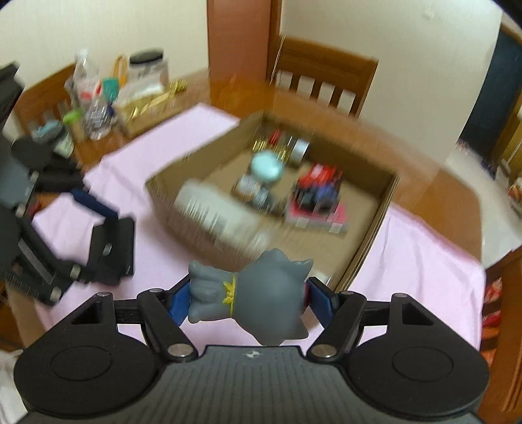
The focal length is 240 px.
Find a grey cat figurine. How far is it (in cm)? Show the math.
Position in the image: (258, 294)
Endpoints: (189, 292), (305, 299)
Size in the image = √((305 - 189)² + (299 - 292)²) = 116 px
Physical size ≈ 6.2 cm
Depth = focal length × physical size / size in the image = 240 × 6.2 / 116 = 12.8 cm
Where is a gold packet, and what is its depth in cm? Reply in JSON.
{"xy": [144, 104], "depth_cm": 44.0}
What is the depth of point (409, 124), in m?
1.577
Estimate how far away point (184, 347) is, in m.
0.063
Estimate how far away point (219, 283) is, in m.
0.128
